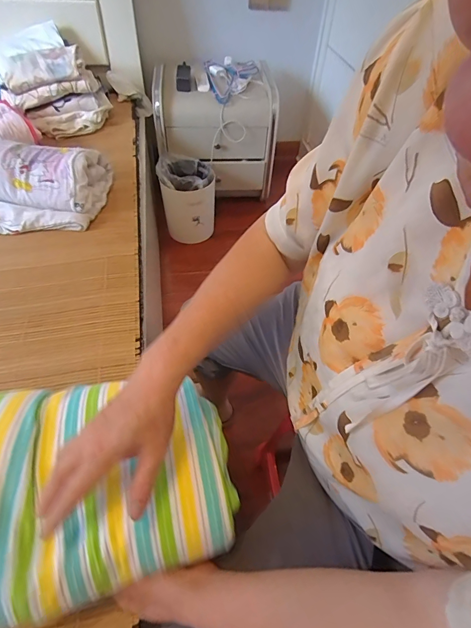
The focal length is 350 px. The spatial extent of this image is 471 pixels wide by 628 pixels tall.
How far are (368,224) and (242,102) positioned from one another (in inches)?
52.45

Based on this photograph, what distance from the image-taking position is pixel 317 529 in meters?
0.41

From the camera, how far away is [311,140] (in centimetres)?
185.5

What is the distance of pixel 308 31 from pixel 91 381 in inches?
71.05

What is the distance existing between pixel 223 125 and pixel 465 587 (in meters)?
1.50

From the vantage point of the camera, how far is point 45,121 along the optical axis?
3.966 ft

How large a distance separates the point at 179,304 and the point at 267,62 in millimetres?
1235

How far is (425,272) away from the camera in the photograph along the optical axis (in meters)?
0.24

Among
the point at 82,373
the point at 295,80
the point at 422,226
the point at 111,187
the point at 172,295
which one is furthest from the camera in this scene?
the point at 295,80

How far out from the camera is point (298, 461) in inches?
18.92

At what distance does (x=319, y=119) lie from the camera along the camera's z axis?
71.68 inches

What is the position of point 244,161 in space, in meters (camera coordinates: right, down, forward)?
(0.037, -0.649, 1.492)

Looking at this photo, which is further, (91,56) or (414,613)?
(91,56)

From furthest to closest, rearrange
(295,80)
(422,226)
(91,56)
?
(295,80)
(91,56)
(422,226)

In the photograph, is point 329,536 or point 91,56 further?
point 91,56

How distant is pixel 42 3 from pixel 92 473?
5.830 feet

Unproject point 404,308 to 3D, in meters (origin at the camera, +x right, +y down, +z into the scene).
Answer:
(0.124, -0.004, 0.258)

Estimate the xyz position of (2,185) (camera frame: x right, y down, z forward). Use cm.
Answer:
(-54.9, -30.4, 83.8)

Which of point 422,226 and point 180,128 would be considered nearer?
point 422,226

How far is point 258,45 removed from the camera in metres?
1.58

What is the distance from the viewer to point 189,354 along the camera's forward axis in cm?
34.6

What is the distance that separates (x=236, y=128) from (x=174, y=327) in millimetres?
1305

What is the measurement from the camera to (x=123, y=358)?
65.7cm
